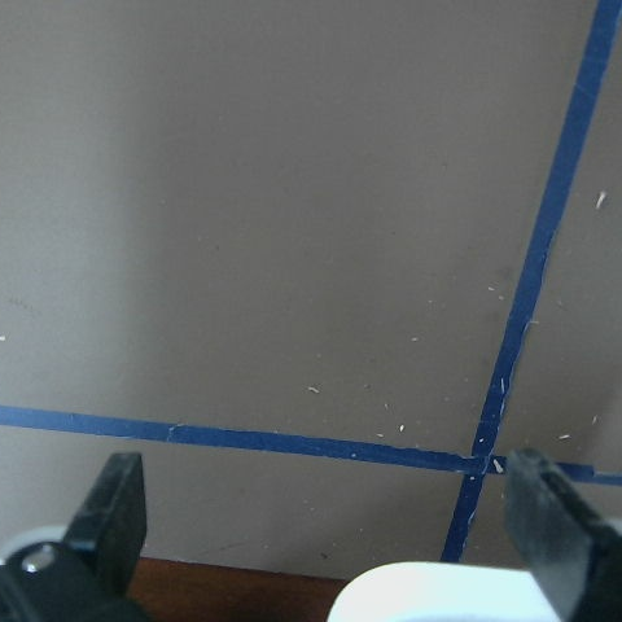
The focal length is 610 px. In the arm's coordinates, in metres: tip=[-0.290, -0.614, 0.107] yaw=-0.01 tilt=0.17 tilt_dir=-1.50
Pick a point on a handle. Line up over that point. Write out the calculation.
Handle: pixel (441, 598)
Going straight down, the gripper lands at: (310, 313)
Error right in the picture ≈ 0.024 m
Error up in the picture ≈ -0.015 m
Picture right, in the arm's axes = (cos(yaw), sin(yaw)) = (cos(-0.01), sin(-0.01)) = (1.000, -0.010)
Picture up, in the arm's axes = (-sin(yaw), cos(yaw)) = (0.010, 1.000)
Move = error right * picture right + error up * picture up = 0.024 * (1.000, -0.010) + (-0.015) * (0.010, 1.000) = (0.024, -0.015) m
Target = tip + move = (-0.290, -0.614) + (0.024, -0.015) = (-0.266, -0.629) m
Length of the move = sqrt(0.024^2 + (-0.015)^2) = 0.028 m
Lined up before the move (within 0.02 m)? 0.028 >= 0.02, so no
